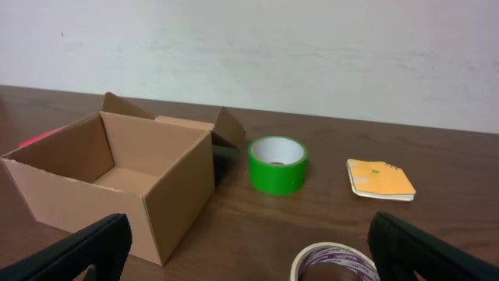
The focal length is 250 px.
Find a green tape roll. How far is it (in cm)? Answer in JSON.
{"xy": [277, 153], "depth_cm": 42.0}
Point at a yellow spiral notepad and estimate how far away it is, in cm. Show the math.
Position in the image: (380, 182)
Edge pixels: (350, 177), (410, 182)
Apparent span = sqrt((410 - 350)^2 + (182 - 177)^2) = 60 px
True span: about 8.2 cm
Depth = focal length * true span / apparent span = 250 * 8.2 / 60 = 34.2 cm
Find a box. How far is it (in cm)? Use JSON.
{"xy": [123, 162], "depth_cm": 41.2}
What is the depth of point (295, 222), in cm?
31.8
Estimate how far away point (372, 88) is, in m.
0.542
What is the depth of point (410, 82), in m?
0.516
